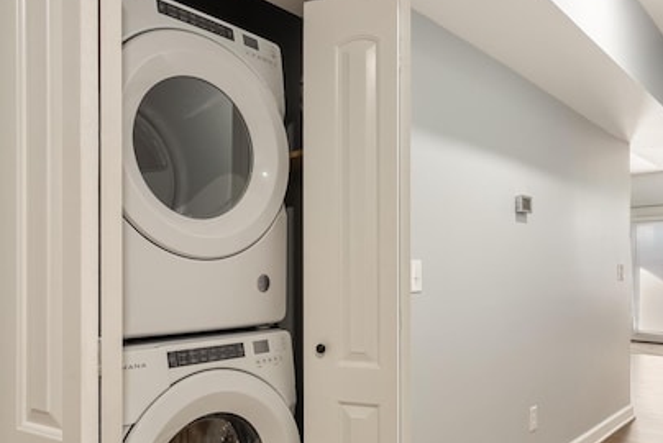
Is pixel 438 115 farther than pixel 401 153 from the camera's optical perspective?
Yes

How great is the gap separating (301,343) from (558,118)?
227 centimetres

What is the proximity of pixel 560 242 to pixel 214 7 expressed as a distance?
231cm

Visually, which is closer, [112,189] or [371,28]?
[112,189]

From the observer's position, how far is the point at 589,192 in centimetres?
365

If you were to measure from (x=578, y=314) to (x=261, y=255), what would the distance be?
2595mm

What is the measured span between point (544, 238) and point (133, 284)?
2424 mm

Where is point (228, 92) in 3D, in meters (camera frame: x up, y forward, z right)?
(0.36, 1.54, -0.29)

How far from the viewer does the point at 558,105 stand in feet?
10.8

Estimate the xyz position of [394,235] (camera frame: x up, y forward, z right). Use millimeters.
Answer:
(-43, 1518, 175)

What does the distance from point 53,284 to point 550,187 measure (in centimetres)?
278

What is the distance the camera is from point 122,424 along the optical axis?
1.11 m

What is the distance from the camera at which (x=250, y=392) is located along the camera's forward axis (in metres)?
1.47

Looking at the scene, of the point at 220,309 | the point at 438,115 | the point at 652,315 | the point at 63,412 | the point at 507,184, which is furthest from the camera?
the point at 652,315

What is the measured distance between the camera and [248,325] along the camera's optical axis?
61.5 inches

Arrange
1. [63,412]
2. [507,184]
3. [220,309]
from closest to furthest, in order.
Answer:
[63,412] → [220,309] → [507,184]

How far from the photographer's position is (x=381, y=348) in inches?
59.6

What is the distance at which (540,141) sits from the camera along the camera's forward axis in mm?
3056

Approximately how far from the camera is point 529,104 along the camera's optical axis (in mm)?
2956

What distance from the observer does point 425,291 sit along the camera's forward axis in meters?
2.12

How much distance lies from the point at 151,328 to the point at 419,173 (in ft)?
4.02

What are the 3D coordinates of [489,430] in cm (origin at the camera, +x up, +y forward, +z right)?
(-97, 243, 73)

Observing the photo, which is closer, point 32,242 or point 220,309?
point 32,242
